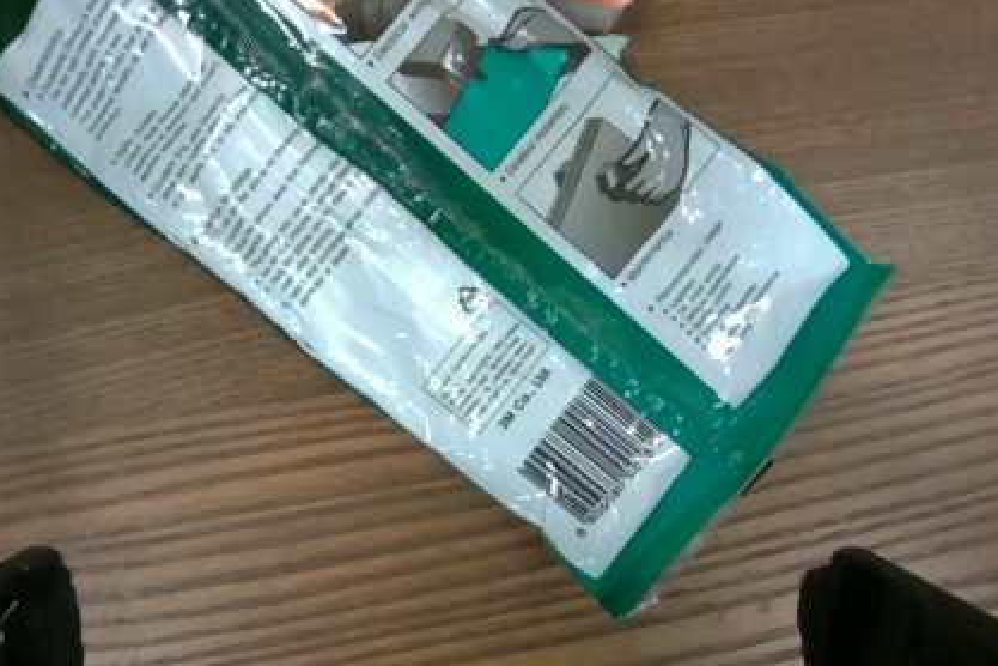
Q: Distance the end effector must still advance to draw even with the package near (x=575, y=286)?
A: Close to 13.5 cm.
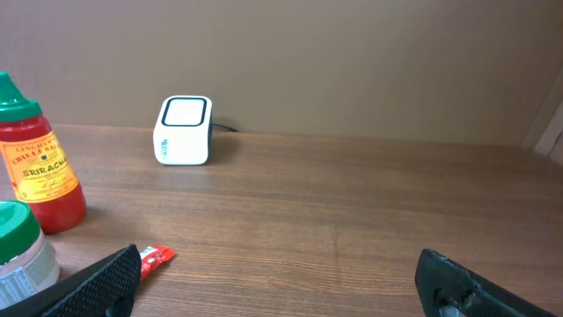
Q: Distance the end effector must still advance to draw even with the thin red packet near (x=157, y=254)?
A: Close to 16.1 cm.
